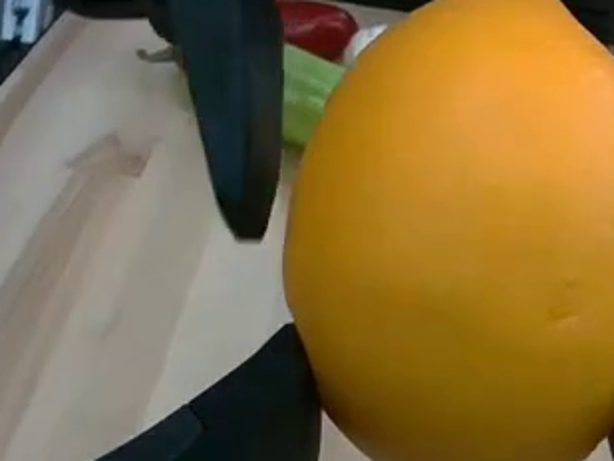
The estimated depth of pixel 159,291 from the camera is 30.1 cm.
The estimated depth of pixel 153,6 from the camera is 14.1 cm.
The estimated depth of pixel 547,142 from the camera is 7.3 cm.
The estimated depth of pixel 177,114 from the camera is 38.9 cm.
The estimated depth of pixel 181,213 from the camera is 33.4 cm.
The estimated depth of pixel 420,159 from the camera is 7.6 cm.
